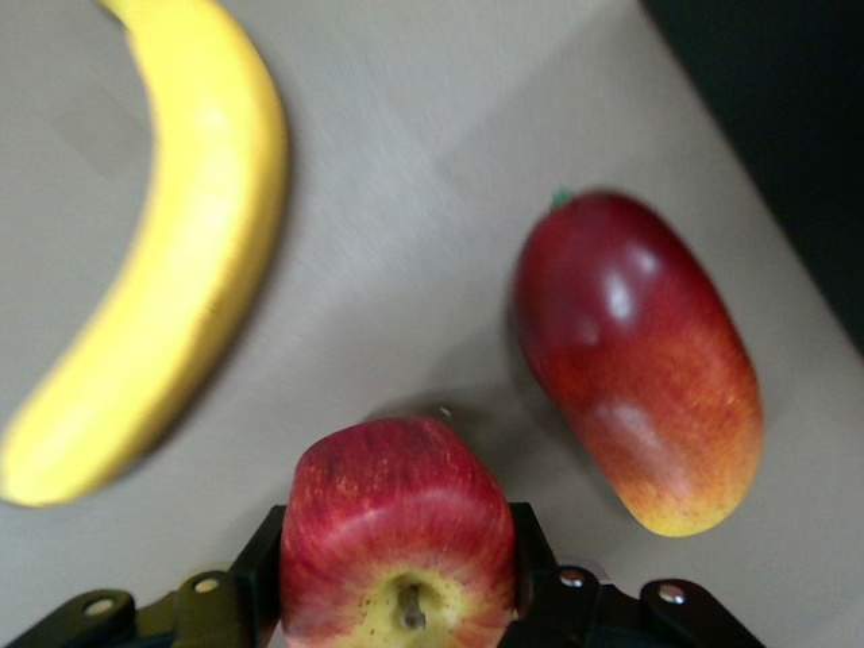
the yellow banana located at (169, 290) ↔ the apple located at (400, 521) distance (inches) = 3.9
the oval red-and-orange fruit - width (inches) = 2.3
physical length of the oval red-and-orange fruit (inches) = 4.4
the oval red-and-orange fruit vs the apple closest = apple
